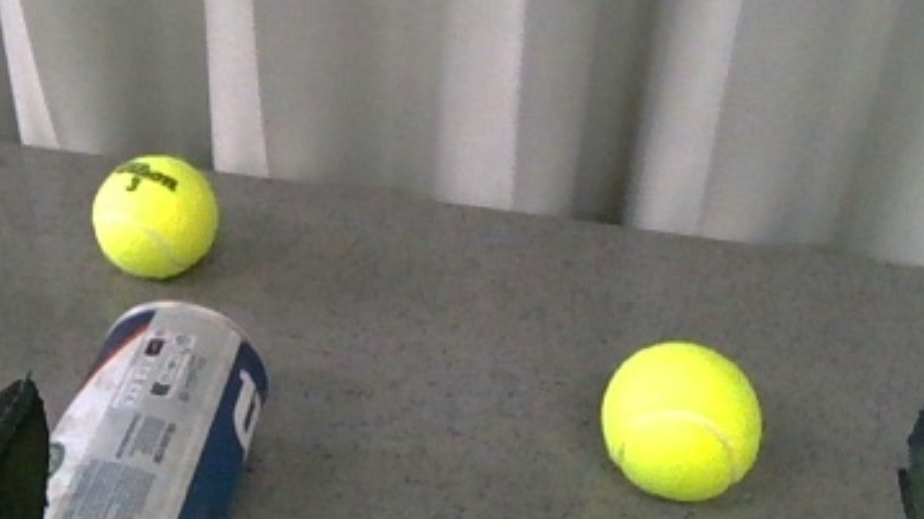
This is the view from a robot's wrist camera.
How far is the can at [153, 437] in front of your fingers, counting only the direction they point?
It's 213 millimeters.
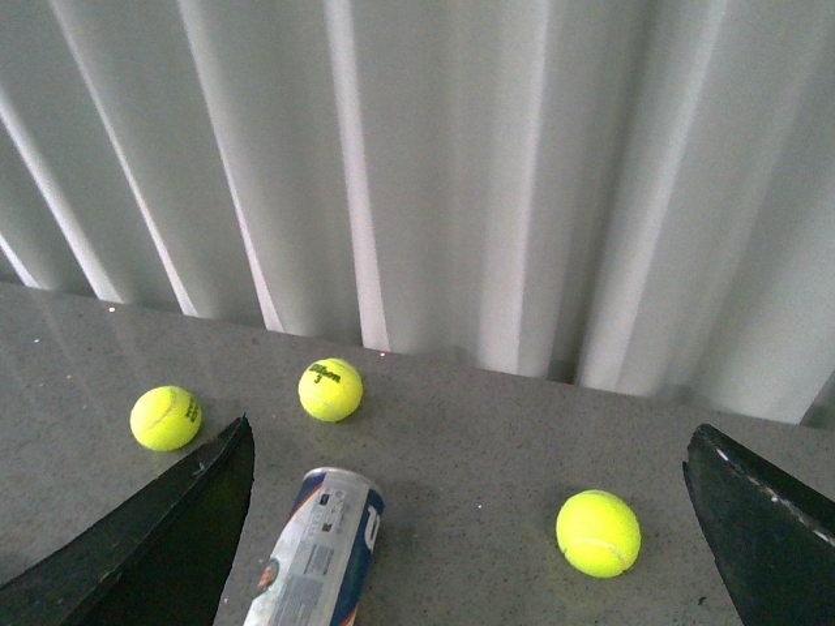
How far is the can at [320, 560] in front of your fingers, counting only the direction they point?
It's 165 millimeters.
